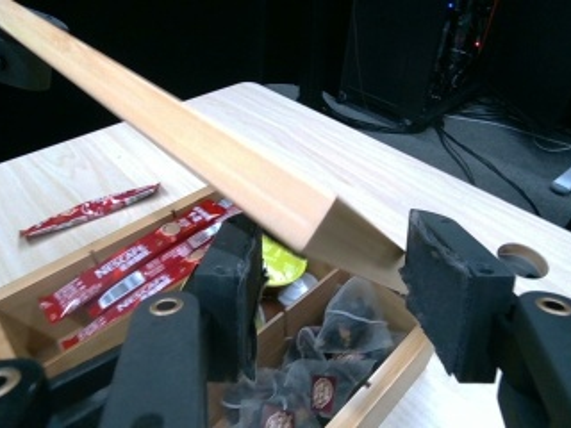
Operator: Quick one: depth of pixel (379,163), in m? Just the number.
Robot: 0.528
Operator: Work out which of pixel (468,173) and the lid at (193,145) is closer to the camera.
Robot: lid at (193,145)
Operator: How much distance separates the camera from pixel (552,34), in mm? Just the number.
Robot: 1527
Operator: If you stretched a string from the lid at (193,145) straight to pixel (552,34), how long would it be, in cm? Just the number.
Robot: 195.3
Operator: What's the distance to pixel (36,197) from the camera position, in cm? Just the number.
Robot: 46.8
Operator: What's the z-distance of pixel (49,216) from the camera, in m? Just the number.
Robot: 0.441
